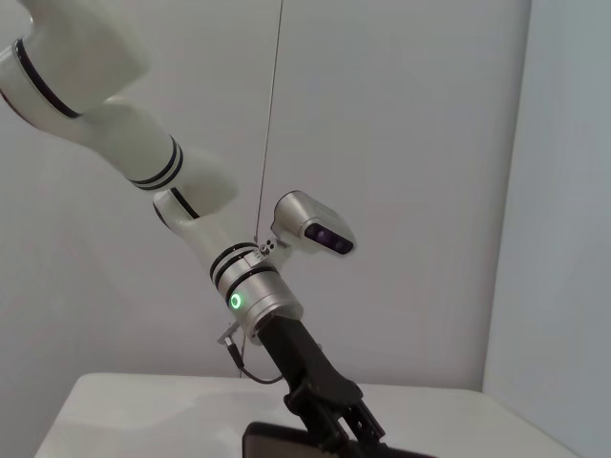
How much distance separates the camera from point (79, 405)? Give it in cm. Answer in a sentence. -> The distance between the lens and point (79, 405) is 62.7 cm.
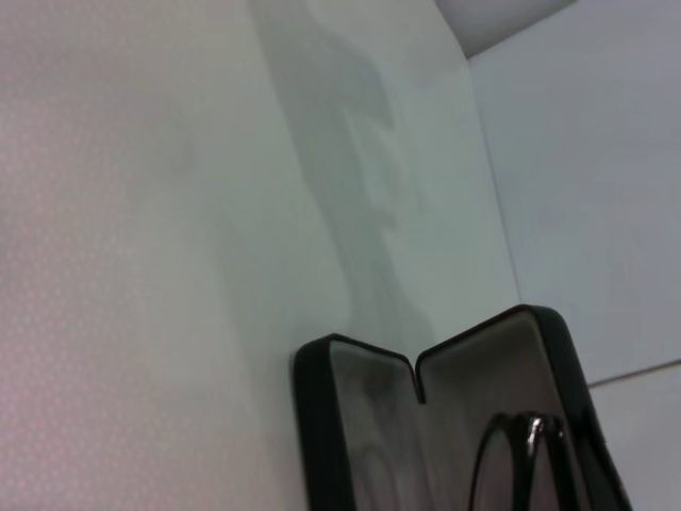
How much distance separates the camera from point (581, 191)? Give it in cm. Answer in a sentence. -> The distance between the lens and point (581, 191) is 50.8 cm.
